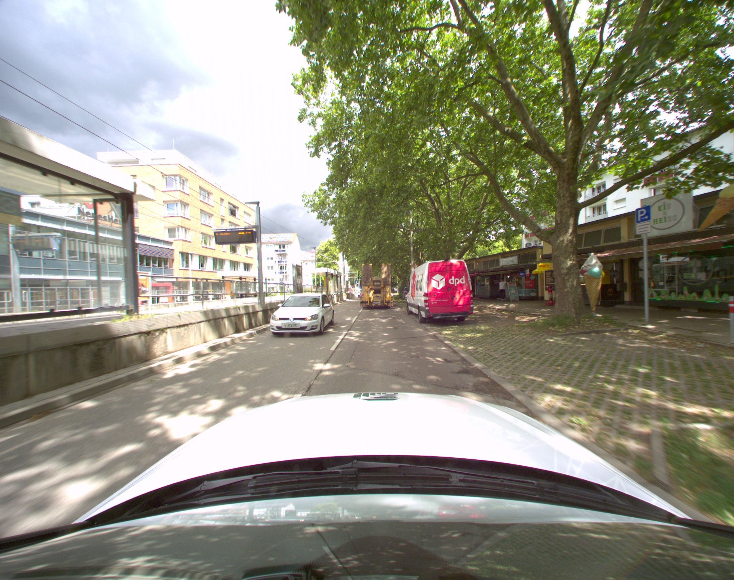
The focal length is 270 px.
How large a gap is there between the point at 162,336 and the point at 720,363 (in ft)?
34.6

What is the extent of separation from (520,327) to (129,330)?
10.1 m

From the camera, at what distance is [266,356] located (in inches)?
250

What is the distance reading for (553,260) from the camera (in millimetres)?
9175

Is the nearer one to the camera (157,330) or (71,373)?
(71,373)

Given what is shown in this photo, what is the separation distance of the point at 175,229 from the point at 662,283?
126ft

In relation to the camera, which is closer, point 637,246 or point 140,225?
point 637,246

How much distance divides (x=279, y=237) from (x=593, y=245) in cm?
7132

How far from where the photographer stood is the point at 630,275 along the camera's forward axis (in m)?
12.0

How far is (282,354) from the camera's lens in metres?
6.47

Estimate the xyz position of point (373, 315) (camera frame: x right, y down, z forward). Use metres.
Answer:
(0.05, 1.60, 16.35)

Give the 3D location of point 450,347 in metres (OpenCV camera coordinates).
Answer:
(1.97, 1.48, 6.95)

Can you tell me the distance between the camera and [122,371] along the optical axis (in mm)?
4879

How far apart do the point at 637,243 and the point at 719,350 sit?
23.0ft

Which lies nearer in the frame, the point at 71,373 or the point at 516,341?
the point at 71,373

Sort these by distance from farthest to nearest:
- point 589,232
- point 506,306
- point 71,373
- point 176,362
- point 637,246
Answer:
point 506,306
point 589,232
point 637,246
point 176,362
point 71,373

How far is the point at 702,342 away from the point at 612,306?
24.2ft

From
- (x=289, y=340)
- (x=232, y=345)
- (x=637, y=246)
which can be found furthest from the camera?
(x=637, y=246)

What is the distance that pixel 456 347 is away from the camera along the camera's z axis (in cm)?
693

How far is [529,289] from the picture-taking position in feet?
65.6

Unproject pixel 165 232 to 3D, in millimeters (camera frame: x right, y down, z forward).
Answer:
(-22472, -5954, 29871)

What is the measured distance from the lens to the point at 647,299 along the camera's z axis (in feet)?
35.6

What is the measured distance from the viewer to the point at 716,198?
8.77 meters
